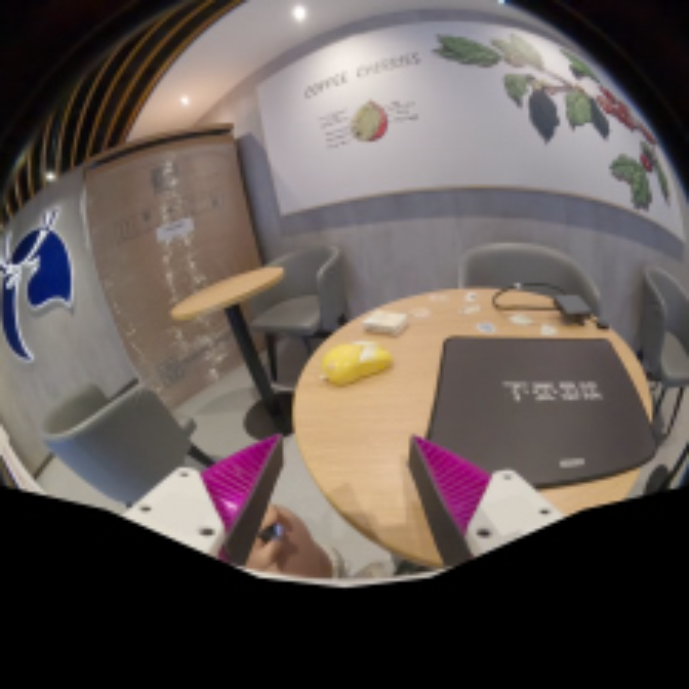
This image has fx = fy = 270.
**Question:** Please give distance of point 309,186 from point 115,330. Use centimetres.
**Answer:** 160.5 centimetres

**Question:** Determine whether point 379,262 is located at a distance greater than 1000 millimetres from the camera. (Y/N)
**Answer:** Y

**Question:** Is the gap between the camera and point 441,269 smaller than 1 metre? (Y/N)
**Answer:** N

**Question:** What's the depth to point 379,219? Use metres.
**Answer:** 1.458 metres

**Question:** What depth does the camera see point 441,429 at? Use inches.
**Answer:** 9.5 inches

